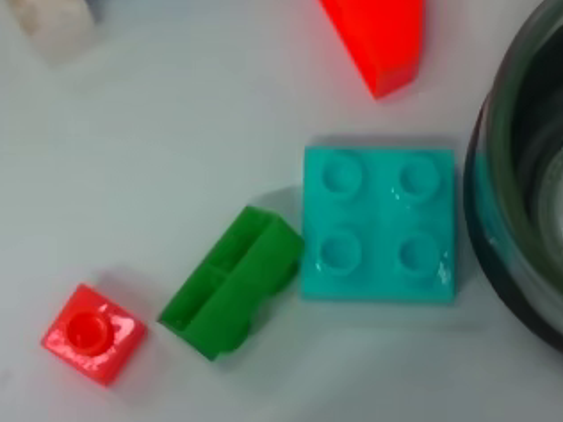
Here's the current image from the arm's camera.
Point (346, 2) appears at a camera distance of 238 mm.
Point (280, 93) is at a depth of 248 mm.
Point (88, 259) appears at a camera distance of 239 mm.
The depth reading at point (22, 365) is 233 mm.
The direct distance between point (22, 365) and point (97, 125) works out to 57 mm.
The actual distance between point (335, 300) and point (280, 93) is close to 50 mm.
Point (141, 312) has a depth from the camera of 236 mm.
